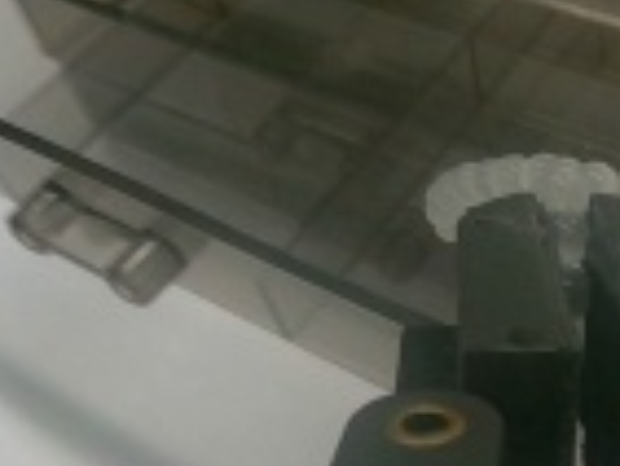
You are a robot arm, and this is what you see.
Camera distance of the small handle? Tell me briefly. If it isn't there, say NOT_FOUND.
Answer: Close to 17.5 centimetres.
The surface at column 182, row 415 and the surface at column 169, row 243: distance? Tell me briefly.
Answer: Estimated: 9.6 centimetres.
At what distance from the camera does the surface at column 90, row 367 appear? Tell me briefly.
Answer: 27.2 centimetres.
